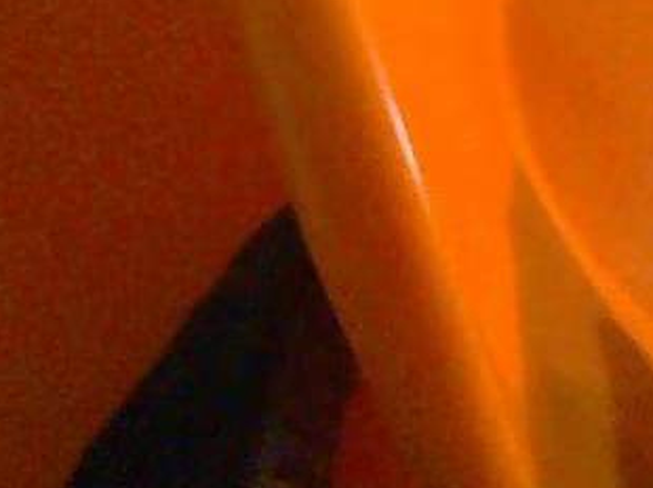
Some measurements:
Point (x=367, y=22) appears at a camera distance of 6.1 centimetres.
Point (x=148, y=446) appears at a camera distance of 6.7 centimetres.
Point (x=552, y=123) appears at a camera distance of 11.7 centimetres.
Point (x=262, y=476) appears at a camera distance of 6.7 centimetres.
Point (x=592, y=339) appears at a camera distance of 9.0 centimetres.
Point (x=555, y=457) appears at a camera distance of 6.8 centimetres.
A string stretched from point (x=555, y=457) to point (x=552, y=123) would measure 6.2 centimetres.
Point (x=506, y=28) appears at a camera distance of 11.8 centimetres.
